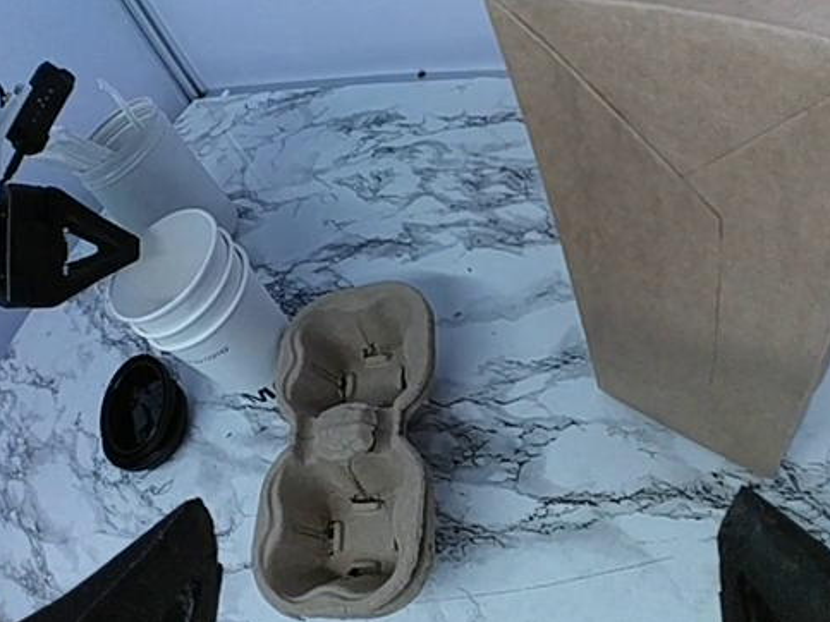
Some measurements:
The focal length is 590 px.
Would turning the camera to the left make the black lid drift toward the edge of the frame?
no
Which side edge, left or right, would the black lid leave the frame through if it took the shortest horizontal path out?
left
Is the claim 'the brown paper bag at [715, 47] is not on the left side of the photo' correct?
yes
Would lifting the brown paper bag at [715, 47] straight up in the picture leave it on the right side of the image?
yes
